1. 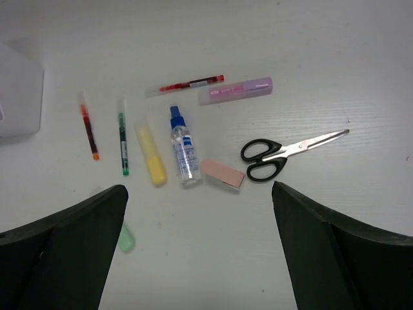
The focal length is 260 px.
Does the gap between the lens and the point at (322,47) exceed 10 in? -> yes
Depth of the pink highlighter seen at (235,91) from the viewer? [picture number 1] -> Roughly 15.9 in from the viewpoint.
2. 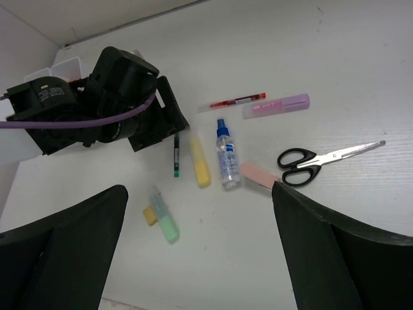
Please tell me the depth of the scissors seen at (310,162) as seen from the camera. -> About 15.9 in from the camera.
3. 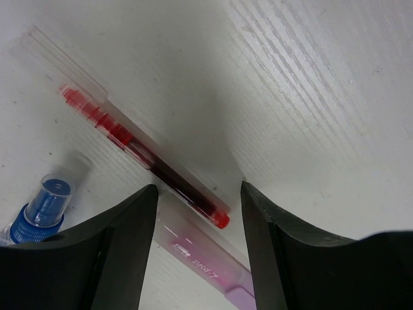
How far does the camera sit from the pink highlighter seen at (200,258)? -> It's 6.5 in away.
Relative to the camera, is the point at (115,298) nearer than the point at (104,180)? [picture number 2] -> yes
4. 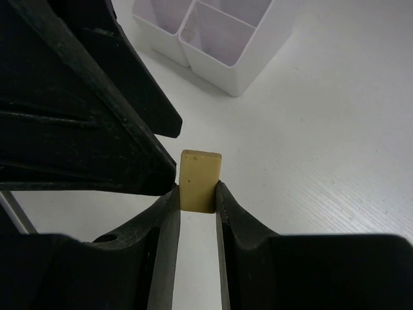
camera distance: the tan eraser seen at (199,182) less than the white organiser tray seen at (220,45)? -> yes
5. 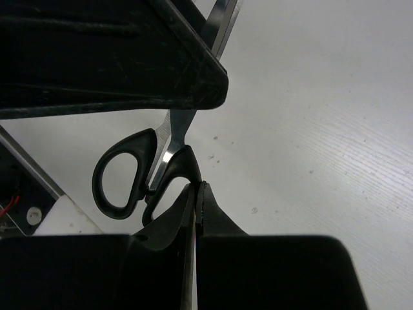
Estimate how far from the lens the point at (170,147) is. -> 5.3 in, roughly.
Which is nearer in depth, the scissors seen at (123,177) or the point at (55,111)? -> The closer one is the point at (55,111).
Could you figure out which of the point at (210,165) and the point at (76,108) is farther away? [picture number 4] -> The point at (210,165) is the more distant one.
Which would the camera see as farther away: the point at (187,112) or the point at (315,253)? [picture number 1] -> That would be the point at (187,112).
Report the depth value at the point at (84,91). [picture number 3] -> 5.0 in.
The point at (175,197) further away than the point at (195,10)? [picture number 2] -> no
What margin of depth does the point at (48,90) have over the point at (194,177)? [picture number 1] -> It's 5.0 in deeper.
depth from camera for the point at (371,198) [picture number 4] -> 11.5 in, roughly.
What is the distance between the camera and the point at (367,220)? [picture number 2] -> I'd say 13.8 in.
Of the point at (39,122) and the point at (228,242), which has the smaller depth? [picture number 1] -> The closer one is the point at (228,242).
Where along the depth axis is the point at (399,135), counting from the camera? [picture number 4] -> Roughly 12.2 in.
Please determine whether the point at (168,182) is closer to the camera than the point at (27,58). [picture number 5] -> no
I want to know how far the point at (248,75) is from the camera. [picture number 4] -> Somewhere near 13.4 in.
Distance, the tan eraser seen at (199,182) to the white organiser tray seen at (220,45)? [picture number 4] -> Best guess: 11.1 in.
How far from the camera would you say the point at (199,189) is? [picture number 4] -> It's about 5.5 in away.
